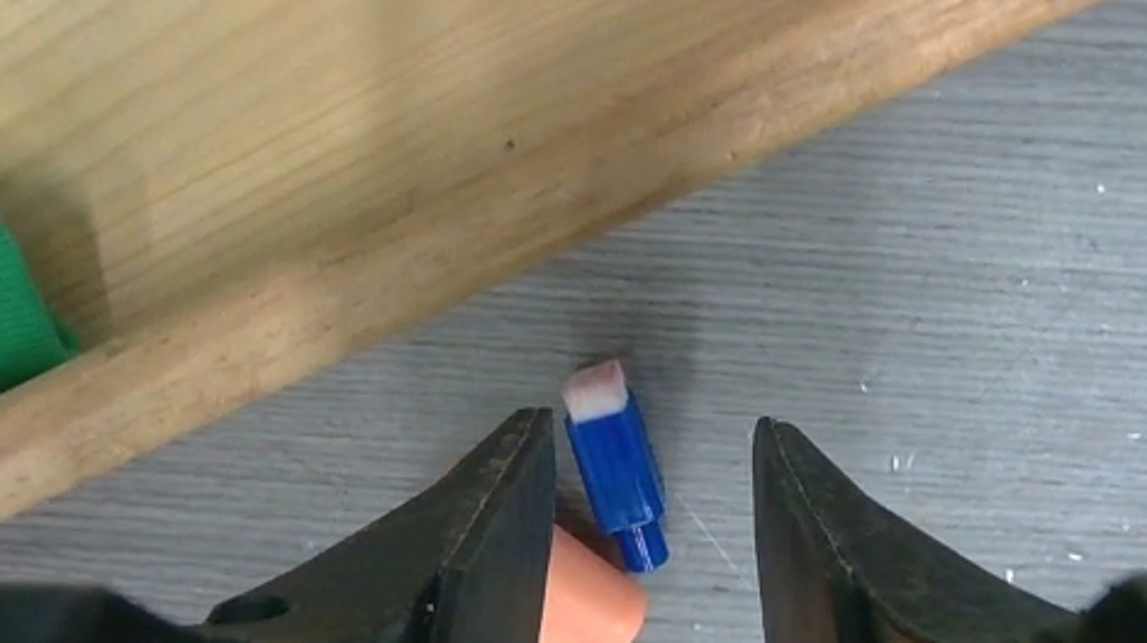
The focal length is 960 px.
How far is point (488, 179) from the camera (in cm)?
12.4
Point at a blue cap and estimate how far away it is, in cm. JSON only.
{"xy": [610, 444], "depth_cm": 17.6}
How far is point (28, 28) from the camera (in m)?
0.17
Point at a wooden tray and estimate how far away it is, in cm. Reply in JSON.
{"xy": [298, 35], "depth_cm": 16.5}
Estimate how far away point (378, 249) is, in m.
0.13
